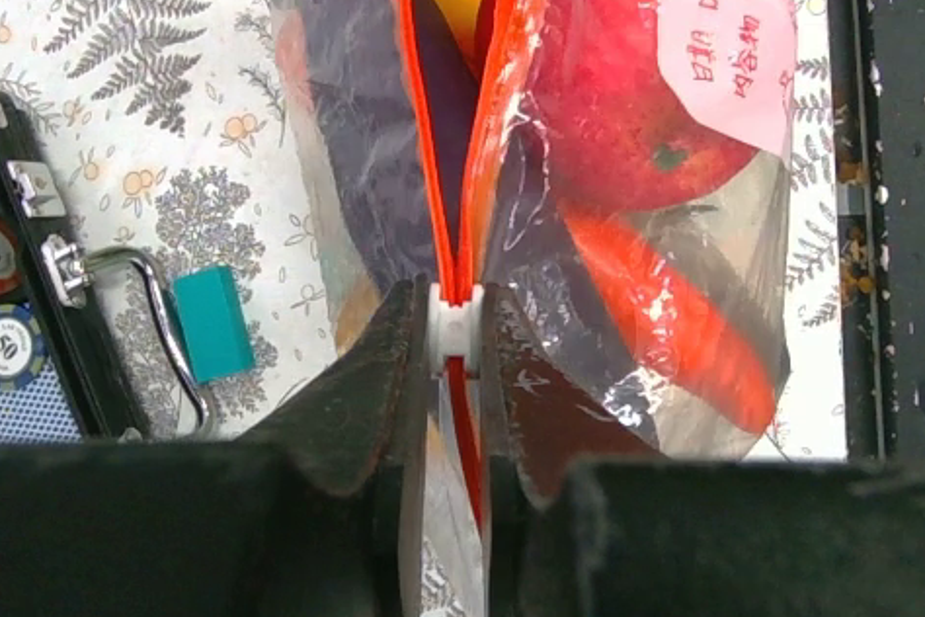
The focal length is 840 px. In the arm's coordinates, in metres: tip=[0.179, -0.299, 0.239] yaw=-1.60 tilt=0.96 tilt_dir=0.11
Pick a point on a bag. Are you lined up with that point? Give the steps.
Bag: pixel (539, 92)
Going straight down, the gripper lands at: (562, 279)
Offset right in the picture ≈ 0.015 m, ignoring height (the point only appears left of the landing spot because of the viewpoint)
Offset up in the picture ≈ 0.039 m
Picture right, in the arm's axes = (cos(yaw), sin(yaw)) = (cos(-1.60), sin(-1.60)) = (-0.029, -1.000)
Picture up, in the arm's axes = (-sin(yaw), cos(yaw)) = (1.000, -0.029)
Move = offset right × picture right + offset up × picture up = 0.015 × (-0.029, -1.000) + 0.039 × (1.000, -0.029) = (0.039, -0.016) m
New position = tip + move = (0.179, -0.299) + (0.039, -0.016) = (0.218, -0.315) m
Length of the move = √(0.039² + (-0.016)²) = 0.042 m
Lined up (within 0.02 m)? 0.042 ≥ 0.02, so no
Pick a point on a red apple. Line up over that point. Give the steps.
Red apple: pixel (637, 159)
Going straight down, the gripper lands at: (562, 279)
Offset right in the picture ≈ 0.032 m
Offset up in the picture ≈ 0.028 m
Picture right, in the arm's axes = (cos(yaw), sin(yaw)) = (cos(-1.60), sin(-1.60)) = (-0.029, -1.000)
Picture up, in the arm's axes = (-sin(yaw), cos(yaw)) = (1.000, -0.029)
Move = offset right × picture right + offset up × picture up = 0.032 × (-0.029, -1.000) + 0.028 × (1.000, -0.029) = (0.027, -0.033) m
New position = tip + move = (0.179, -0.299) + (0.027, -0.033) = (0.206, -0.332) m
Length of the move = √(0.027² + (-0.033)²) = 0.043 m
Lined up already (within 0.02 m)? 0.043 ≥ 0.02, so no
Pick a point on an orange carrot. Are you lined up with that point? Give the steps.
Orange carrot: pixel (683, 340)
Going straight down, the gripper lands at: (562, 279)
Offset right in the picture ≈ 0.041 m
Offset up in the picture ≈ -0.008 m
Picture right, in the arm's axes = (cos(yaw), sin(yaw)) = (cos(-1.60), sin(-1.60)) = (-0.029, -1.000)
Picture up, in the arm's axes = (-sin(yaw), cos(yaw)) = (1.000, -0.029)
Move = offset right × picture right + offset up × picture up = 0.041 × (-0.029, -1.000) + (-0.008) × (1.000, -0.029) = (-0.009, -0.041) m
New position = tip + move = (0.179, -0.299) + (-0.009, -0.041) = (0.170, -0.340) m
Length of the move = √((-0.009)² + (-0.041)²) = 0.042 m
Lined up (within 0.02 m)? 0.042 ≥ 0.02, so no
